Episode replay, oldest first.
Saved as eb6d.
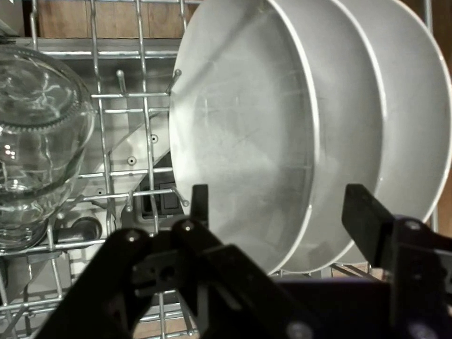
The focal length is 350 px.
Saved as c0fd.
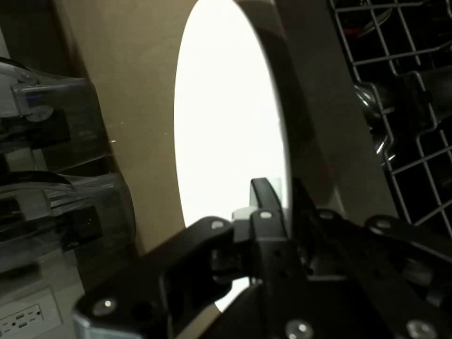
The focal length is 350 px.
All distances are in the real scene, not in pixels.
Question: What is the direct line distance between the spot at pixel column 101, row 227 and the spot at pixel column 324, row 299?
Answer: 546 millimetres

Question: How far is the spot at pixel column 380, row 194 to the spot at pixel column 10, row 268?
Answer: 544 millimetres

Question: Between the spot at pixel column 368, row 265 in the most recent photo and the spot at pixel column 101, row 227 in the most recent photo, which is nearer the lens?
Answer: The spot at pixel column 368, row 265 in the most recent photo

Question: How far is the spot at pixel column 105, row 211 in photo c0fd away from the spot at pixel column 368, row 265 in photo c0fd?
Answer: 537 millimetres

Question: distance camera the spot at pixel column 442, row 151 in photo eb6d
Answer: 186 millimetres

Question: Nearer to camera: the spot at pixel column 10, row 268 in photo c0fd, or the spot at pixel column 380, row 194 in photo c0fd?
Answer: The spot at pixel column 380, row 194 in photo c0fd

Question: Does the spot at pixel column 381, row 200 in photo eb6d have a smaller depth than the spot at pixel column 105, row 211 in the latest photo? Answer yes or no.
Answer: Yes

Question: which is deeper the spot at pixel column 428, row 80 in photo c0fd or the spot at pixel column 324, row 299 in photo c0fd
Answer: The spot at pixel column 428, row 80 in photo c0fd

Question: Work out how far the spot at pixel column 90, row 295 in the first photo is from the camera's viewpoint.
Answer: 87 millimetres

